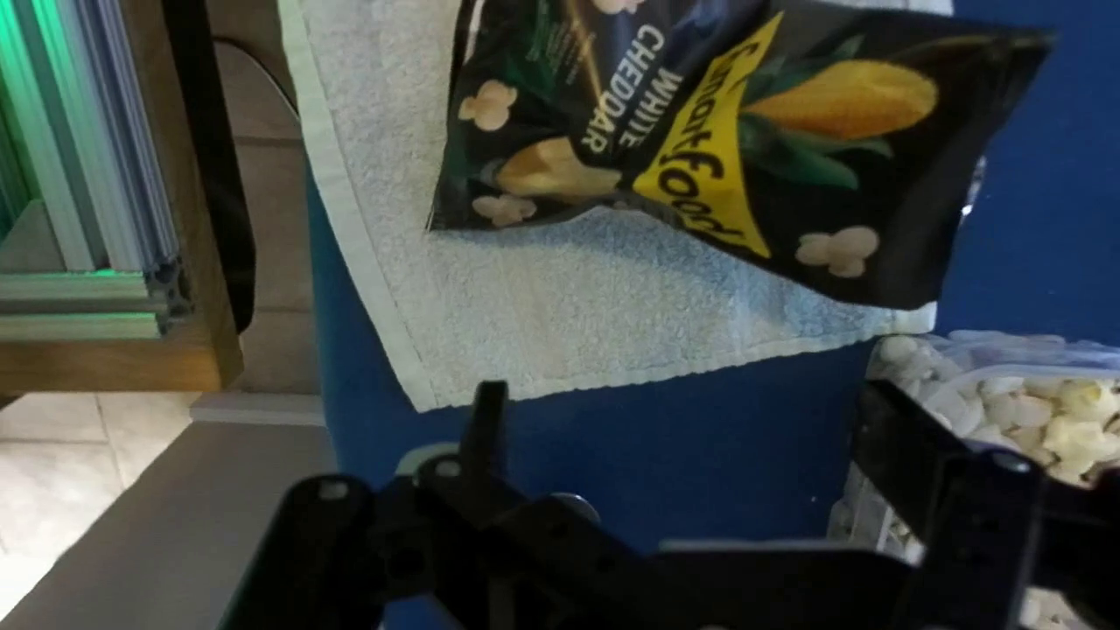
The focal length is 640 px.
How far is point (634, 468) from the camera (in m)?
0.289
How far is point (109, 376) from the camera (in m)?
0.382
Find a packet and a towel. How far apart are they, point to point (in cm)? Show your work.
Packet: pixel (783, 123), depth: about 15.7 cm
Towel: pixel (589, 303), depth: about 25.7 cm
Gap across the image: about 6.0 cm
Depth gap = 25.7 - 15.7 = 10.0 cm
Straight-line distance = sqrt(gap across the image^2 + depth gap^2) = sqrt(6.0^2 + 10.0^2) = 11.7 cm
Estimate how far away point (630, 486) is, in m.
0.293
